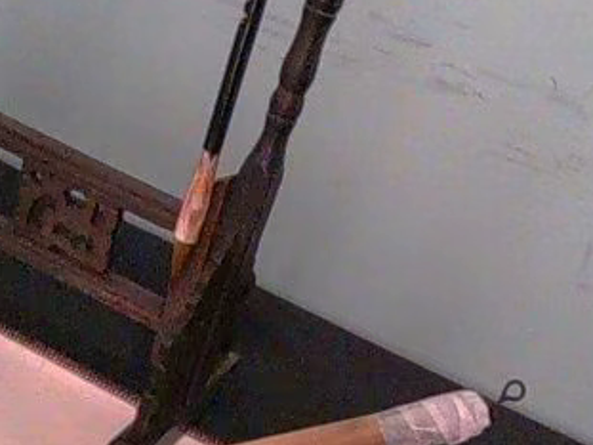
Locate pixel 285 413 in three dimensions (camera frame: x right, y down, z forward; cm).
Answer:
(-0.5, 9.9, 38.5)

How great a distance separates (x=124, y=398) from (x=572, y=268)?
25.4cm

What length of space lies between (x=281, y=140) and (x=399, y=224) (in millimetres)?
181

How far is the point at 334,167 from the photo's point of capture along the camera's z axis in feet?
1.504

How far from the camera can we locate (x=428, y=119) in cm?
42.9

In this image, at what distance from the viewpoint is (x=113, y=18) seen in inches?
19.17

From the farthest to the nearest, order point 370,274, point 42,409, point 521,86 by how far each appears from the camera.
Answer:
1. point 370,274
2. point 521,86
3. point 42,409

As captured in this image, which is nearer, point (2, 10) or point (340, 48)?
point (340, 48)

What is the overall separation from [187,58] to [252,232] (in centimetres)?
21.1

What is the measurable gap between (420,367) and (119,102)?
255mm

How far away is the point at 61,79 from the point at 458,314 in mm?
296

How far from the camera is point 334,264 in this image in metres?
0.475

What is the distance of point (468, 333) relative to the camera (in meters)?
0.454

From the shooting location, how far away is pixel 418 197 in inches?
17.48

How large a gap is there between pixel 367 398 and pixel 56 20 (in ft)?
1.006

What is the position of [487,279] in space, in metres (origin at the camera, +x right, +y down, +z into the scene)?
(0.115, 0.034, 0.441)

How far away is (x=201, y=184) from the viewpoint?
29.1 cm

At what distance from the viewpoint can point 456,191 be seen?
0.434 meters

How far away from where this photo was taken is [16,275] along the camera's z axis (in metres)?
0.414

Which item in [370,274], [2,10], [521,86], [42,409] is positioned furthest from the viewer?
[2,10]

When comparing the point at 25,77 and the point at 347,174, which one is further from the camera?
the point at 25,77

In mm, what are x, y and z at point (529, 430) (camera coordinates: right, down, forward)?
(139, 124, 429)
